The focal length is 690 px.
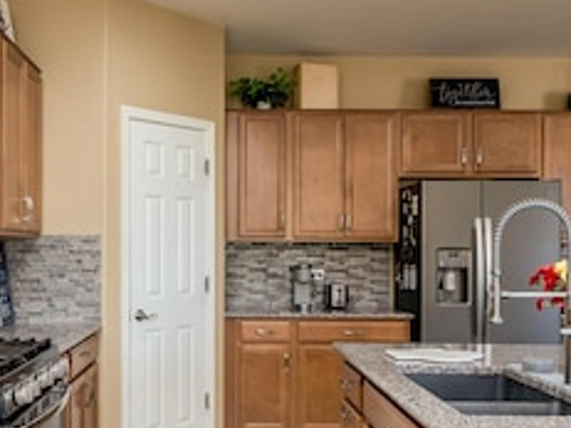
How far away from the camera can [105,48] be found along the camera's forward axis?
3.76 m

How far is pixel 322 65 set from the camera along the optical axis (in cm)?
500

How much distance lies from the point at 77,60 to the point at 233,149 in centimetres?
135

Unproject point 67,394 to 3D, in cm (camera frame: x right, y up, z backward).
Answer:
(-90, -74, -272)

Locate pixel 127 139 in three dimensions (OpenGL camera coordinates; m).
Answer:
(-0.90, 0.41, -3.83)

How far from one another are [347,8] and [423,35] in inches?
31.6

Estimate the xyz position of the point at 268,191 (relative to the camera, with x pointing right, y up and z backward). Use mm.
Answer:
(-142, 144, -4814)

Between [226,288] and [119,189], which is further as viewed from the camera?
[226,288]

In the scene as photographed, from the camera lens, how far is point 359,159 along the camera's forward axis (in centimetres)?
490

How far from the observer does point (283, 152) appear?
4.84m

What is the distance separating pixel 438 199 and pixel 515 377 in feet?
8.04

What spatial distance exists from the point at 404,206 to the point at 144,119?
6.28ft

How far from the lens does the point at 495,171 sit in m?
4.99

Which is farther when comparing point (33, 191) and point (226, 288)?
point (226, 288)

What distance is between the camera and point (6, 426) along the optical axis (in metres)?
1.90

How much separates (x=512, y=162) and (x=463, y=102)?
21.0 inches

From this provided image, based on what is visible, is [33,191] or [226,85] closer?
[33,191]

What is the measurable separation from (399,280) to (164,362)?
1.84 m

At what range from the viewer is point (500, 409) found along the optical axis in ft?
6.81

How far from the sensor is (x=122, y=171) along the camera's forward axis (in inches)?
149

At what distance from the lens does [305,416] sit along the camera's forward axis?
4.53m
